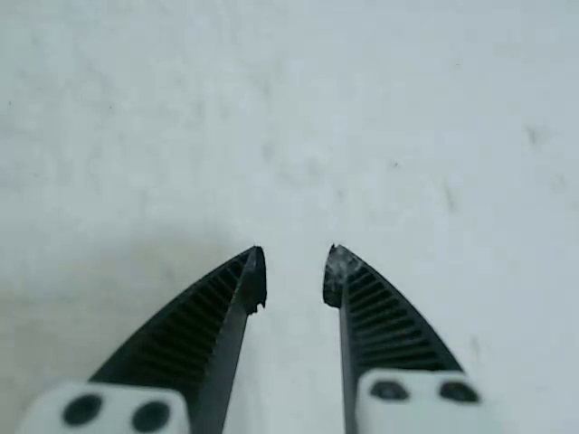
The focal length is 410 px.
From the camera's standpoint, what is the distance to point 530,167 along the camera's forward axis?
222 mm

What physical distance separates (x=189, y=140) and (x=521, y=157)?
17.3 cm

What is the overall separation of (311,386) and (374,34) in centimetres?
17.0

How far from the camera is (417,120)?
20.5 cm

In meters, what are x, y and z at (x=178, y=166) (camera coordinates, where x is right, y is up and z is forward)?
(-0.050, 0.021, 0.171)

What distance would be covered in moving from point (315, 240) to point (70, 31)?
0.137 metres

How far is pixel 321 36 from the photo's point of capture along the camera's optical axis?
197mm

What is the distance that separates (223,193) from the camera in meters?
0.174

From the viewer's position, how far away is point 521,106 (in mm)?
226

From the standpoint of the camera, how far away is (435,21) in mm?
219

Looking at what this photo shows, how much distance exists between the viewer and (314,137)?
0.188 metres

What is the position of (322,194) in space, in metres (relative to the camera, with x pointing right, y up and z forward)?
(0.011, 0.010, 0.186)

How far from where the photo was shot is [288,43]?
19.6 cm

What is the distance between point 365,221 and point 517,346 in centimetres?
10.0

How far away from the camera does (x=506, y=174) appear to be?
0.218 meters

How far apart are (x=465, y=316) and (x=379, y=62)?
0.432 feet

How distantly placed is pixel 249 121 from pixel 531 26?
0.184 m

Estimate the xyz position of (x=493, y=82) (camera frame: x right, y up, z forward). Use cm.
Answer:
(10.7, 7.3, 22.3)
